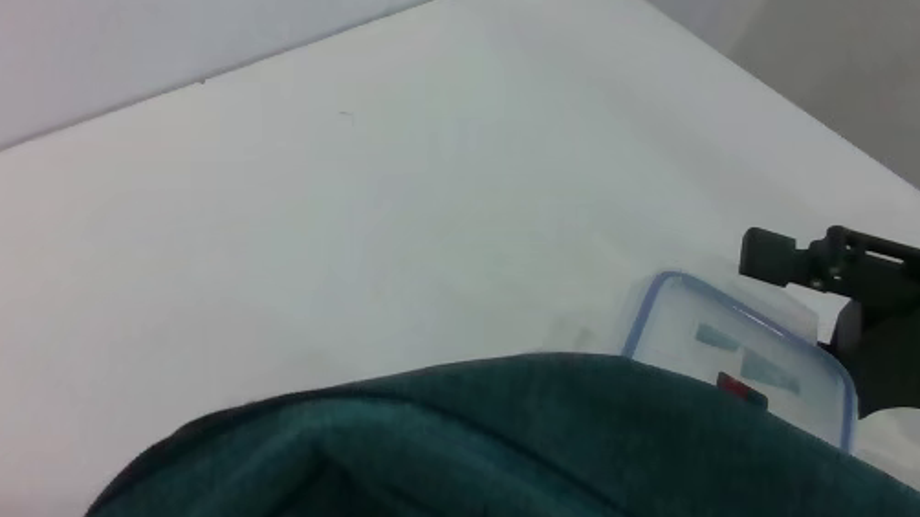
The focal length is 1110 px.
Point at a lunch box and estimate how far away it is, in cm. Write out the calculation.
Position in the image: (732, 363)
Edge pixels: (638, 306), (856, 401)
Size in pixels = √((856 − 638)² + (401 − 306)²) = 238 px
Physical size ≈ 11.6 cm
Depth = focal length × physical size ÷ size in pixels = 1110 × 11.6 ÷ 238 = 54.1 cm
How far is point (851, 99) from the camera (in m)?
1.65
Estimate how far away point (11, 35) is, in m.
0.38
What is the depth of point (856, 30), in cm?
160.4
